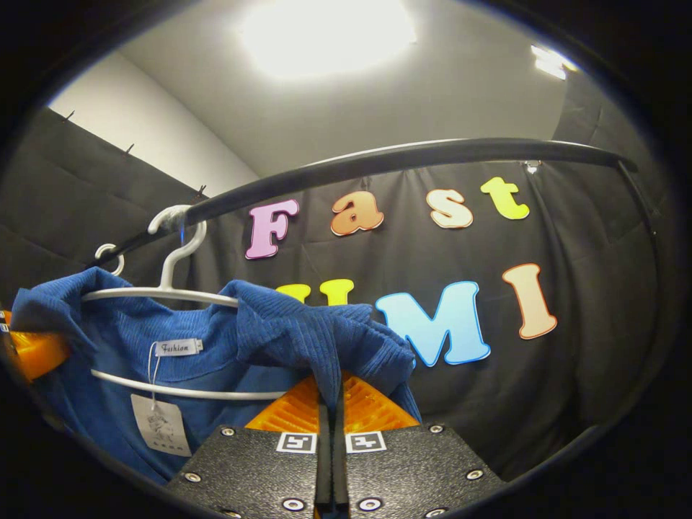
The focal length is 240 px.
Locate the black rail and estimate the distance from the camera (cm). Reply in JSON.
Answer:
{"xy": [409, 155], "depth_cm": 12.4}

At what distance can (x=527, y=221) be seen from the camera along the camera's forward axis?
2.356ft

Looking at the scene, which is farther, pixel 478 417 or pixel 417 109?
pixel 417 109

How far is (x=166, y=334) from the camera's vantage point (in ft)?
0.502

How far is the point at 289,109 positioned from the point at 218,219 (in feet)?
5.067

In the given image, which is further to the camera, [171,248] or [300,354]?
[171,248]

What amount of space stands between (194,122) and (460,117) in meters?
2.747

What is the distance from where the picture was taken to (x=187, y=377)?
133 millimetres

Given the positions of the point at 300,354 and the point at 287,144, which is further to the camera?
the point at 287,144

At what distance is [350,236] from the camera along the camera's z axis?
0.933 metres

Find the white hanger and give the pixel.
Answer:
[171, 292]

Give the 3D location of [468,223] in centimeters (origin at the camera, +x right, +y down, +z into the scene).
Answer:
(48.3, -16.0, 80.8)

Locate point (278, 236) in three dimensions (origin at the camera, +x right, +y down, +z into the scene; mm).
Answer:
(-305, -118, 1015)

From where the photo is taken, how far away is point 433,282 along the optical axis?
73.3 cm

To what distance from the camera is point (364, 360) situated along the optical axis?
0.433 ft

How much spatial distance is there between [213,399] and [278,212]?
42.11 inches

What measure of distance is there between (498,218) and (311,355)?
94.8 cm

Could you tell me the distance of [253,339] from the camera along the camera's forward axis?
12.2 cm

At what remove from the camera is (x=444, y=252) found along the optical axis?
77.7cm
